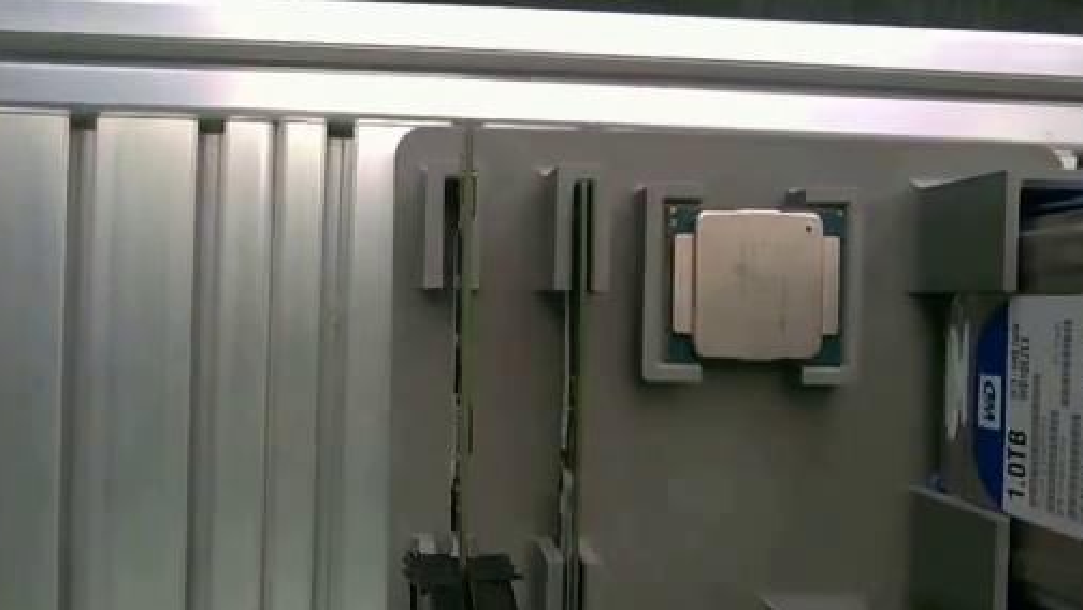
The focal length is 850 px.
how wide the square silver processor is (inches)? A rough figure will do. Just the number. 2
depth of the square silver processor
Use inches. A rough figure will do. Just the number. 10
